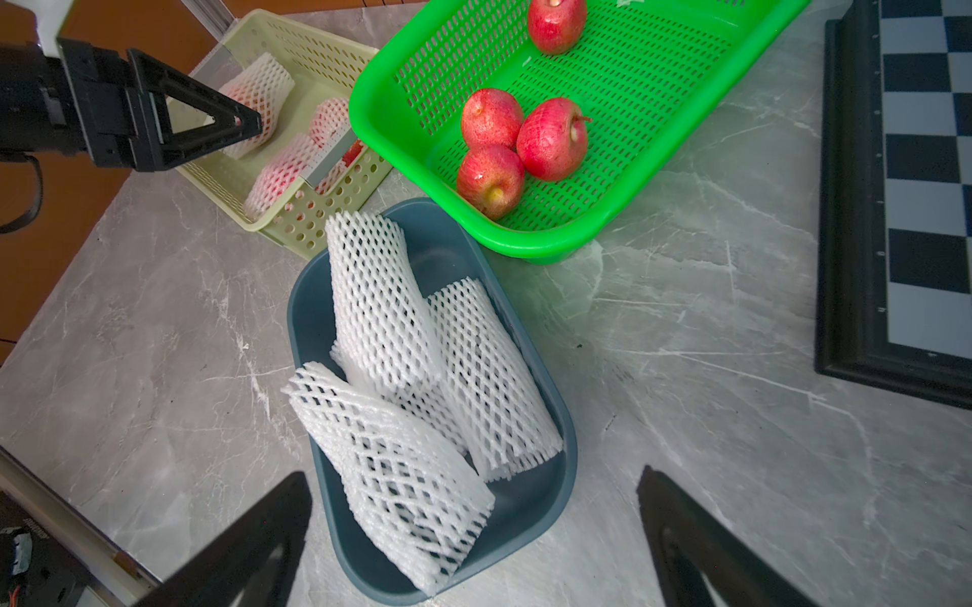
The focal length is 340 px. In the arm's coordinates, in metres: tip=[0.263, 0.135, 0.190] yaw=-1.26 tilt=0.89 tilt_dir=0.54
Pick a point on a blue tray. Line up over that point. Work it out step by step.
Blue tray: at (447, 258)
Spot straight below the gripper: (539, 467)
Gap right in the picture ≈ -0.079 m
Gap up in the picture ≈ 0.171 m
Picture right, in the arm's axes = (cos(yaw), sin(yaw)) = (cos(-1.26), sin(-1.26)) = (0.306, -0.952)
Picture up, in the arm's axes = (-sin(yaw), cos(yaw)) = (0.952, 0.306)
Move = gap right * picture right + gap up * picture up = -0.079 * (0.306, -0.952) + 0.171 * (0.952, 0.306) = (0.139, 0.128) m
New position = tip + move = (0.263, 0.135) + (0.139, 0.128) = (0.402, 0.263) m
Length of the move = sqrt(0.139^2 + 0.128^2) = 0.189 m
Lined up before the move (within 0.02 m)? 0.189 >= 0.02, so no
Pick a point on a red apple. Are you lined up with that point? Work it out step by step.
Red apple: at (491, 178)
Spot straight below the gripper: (539, 467)
Gap right in the picture ≈ -0.023 m
Gap up in the picture ≈ 0.207 m
Picture right, in the arm's axes = (cos(yaw), sin(yaw)) = (cos(-1.26), sin(-1.26)) = (0.306, -0.952)
Picture up, in the arm's axes = (-sin(yaw), cos(yaw)) = (0.952, 0.306)
Move = gap right * picture right + gap up * picture up = -0.023 * (0.306, -0.952) + 0.207 * (0.952, 0.306) = (0.190, 0.085) m
New position = tip + move = (0.263, 0.135) + (0.190, 0.085) = (0.453, 0.220) m
Length of the move = sqrt(0.190^2 + 0.085^2) = 0.208 m
Lined up (within 0.02 m)? 0.208 >= 0.02, so no
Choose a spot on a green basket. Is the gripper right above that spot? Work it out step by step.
Green basket: at (659, 55)
Spot straight below the gripper: (539, 467)
Gap right in the picture ≈ 0.145 m
Gap up in the picture ≈ 0.360 m
Picture right, in the arm's axes = (cos(yaw), sin(yaw)) = (cos(-1.26), sin(-1.26)) = (0.306, -0.952)
Picture up, in the arm's axes = (-sin(yaw), cos(yaw)) = (0.952, 0.306)
Move = gap right * picture right + gap up * picture up = 0.145 * (0.306, -0.952) + 0.360 * (0.952, 0.306) = (0.387, -0.028) m
New position = tip + move = (0.263, 0.135) + (0.387, -0.028) = (0.650, 0.107) m
Length of the move = sqrt(0.387^2 + (-0.028)^2) = 0.388 m
Lined up (within 0.02 m)? 0.388 >= 0.02, so no
